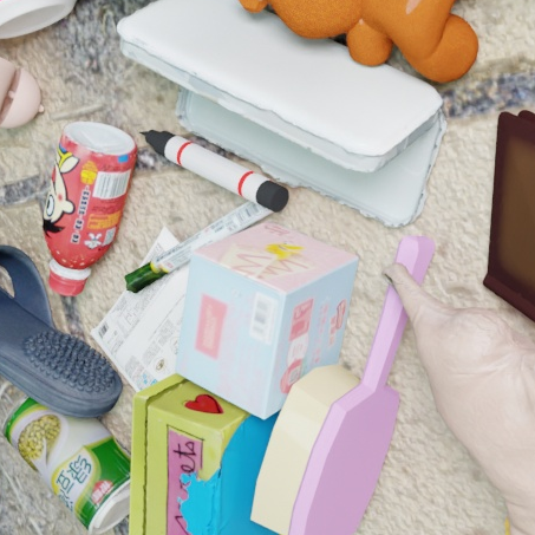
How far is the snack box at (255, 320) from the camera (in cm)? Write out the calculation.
Edge pixels: (285, 228), (249, 414)
True size across the line of sight: about 12.8 cm
Size in the image = sqrt((285 - 249)^2 + (414 - 228)^2) = 189 px
Focal length: about 1080 px
Depth = focal length * true size / size in the image = 1080 * 12.8 / 189 = 73.1 cm
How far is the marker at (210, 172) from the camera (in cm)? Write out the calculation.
Edge pixels: (142, 135), (287, 202)
True size across the line of sight: about 11.5 cm
Size in the image = sqrt((287 - 142)^2 + (202 - 135)^2) = 160 px
Depth = focal length * true size / size in the image = 1080 * 11.5 / 160 = 77.6 cm
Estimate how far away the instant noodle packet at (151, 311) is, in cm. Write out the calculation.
Edge pixels: (177, 239), (101, 350)
True size across the line of sight: about 10.5 cm
Size in the image = sqrt((177 - 101)^2 + (350 - 239)^2) = 135 px
Depth = focal length * true size / size in the image = 1080 * 10.5 / 135 = 84.0 cm
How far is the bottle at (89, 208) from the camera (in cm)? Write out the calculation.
Edge pixels: (104, 123), (62, 296)
True size across the line of sight: about 13.9 cm
Size in the image = sqrt((104 - 62)^2 + (296 - 123)^2) = 178 px
Depth = focal length * true size / size in the image = 1080 * 13.9 / 178 = 84.3 cm
